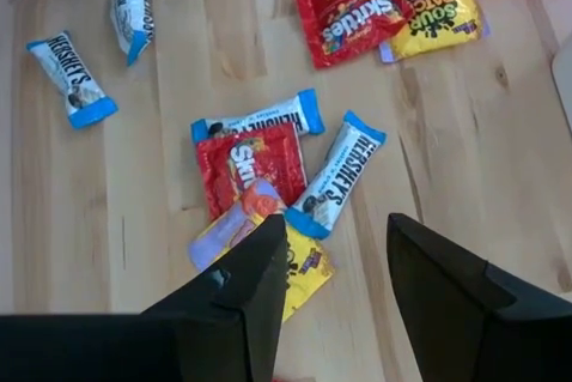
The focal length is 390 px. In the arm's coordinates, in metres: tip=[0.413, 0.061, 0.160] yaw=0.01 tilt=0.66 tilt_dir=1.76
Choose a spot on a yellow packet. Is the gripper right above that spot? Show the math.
Yellow packet: pixel (440, 6)
Going straight down, the gripper lands at: (357, 263)
Error right in the picture ~ 0.068 m
Error up in the picture ~ 0.181 m
Picture right, in the arm's axes = (cos(yaw), sin(yaw)) = (cos(0.01), sin(0.01)) = (1.000, 0.010)
Picture up, in the arm's axes = (-sin(yaw), cos(yaw)) = (-0.010, 1.000)
Move = error right * picture right + error up * picture up = 0.068 * (1.000, 0.010) + 0.181 * (-0.010, 1.000) = (0.066, 0.182) m
Goal = tip + move = (0.413, 0.061) + (0.066, 0.182) = (0.479, 0.243) m
Distance to move = sqrt(0.066**2 + 0.182**2) = 0.194 m
Lined up (within 0.02 m)? 0.194 >= 0.02, so no
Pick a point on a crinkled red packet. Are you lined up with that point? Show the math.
Crinkled red packet: pixel (347, 18)
Going straight down, the gripper lands at: (357, 263)
Error right in the picture ~ 0.000 m
Error up in the picture ~ 0.176 m
Picture right, in the arm's axes = (cos(yaw), sin(yaw)) = (cos(0.01), sin(0.01)) = (1.000, 0.010)
Picture up, in the arm's axes = (-sin(yaw), cos(yaw)) = (-0.010, 1.000)
Move = error right * picture right + error up * picture up = 0.000 * (1.000, 0.010) + 0.176 * (-0.010, 1.000) = (-0.002, 0.176) m
Goal = tip + move = (0.413, 0.061) + (-0.002, 0.176) = (0.411, 0.237) m
Distance to move = sqrt((-0.002)**2 + 0.176**2) = 0.176 m
Lined up (within 0.02 m)? 0.176 >= 0.02, so no
